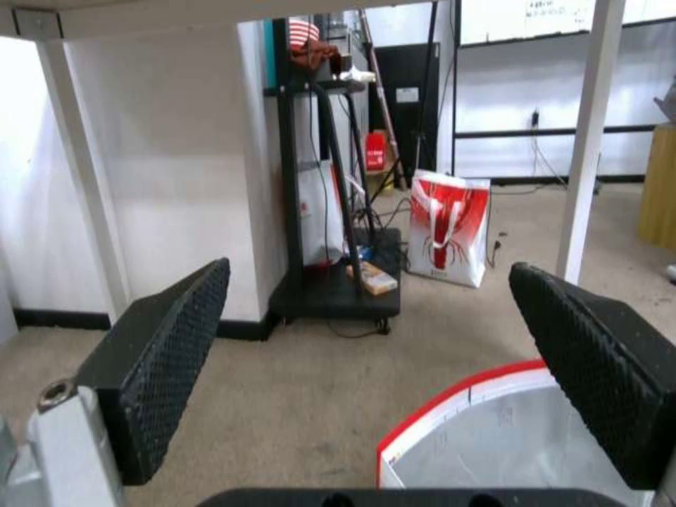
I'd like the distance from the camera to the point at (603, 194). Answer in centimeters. ~232.5 centimeters
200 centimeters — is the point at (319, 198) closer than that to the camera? yes
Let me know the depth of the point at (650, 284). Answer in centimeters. ~124.6 centimeters
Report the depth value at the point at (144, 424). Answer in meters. ~0.067 meters
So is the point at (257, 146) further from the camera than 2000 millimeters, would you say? no
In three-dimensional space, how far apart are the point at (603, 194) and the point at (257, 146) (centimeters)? ~243.6 centimeters
